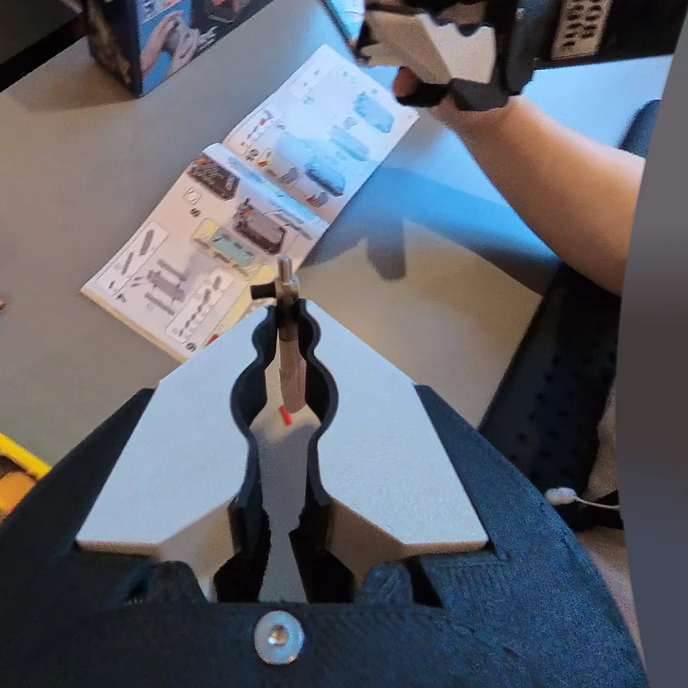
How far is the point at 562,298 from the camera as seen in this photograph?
17.22 inches

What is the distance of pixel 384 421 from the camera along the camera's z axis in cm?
8.8

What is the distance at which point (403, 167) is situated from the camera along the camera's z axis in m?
0.441

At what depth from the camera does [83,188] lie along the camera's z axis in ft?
1.046

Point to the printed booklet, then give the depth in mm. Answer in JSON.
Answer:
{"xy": [251, 203], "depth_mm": 347}

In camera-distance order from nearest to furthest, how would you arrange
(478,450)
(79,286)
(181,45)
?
1. (478,450)
2. (79,286)
3. (181,45)

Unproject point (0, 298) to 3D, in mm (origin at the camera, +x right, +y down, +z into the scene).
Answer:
(-252, -33, 275)

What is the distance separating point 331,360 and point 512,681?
0.068 metres

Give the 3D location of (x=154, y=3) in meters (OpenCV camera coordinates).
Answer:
(-0.144, -0.255, 0.300)

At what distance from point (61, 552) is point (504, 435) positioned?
35.7 cm

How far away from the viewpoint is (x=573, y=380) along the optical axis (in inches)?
16.07

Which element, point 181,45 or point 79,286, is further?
point 181,45

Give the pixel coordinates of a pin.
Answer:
(288, 332)

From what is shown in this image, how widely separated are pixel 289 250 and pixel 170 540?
1.010 ft

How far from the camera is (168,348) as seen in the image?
308 millimetres

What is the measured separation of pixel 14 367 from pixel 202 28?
1.102 feet

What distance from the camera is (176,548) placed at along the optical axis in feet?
0.201

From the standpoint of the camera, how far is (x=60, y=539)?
6.0 centimetres
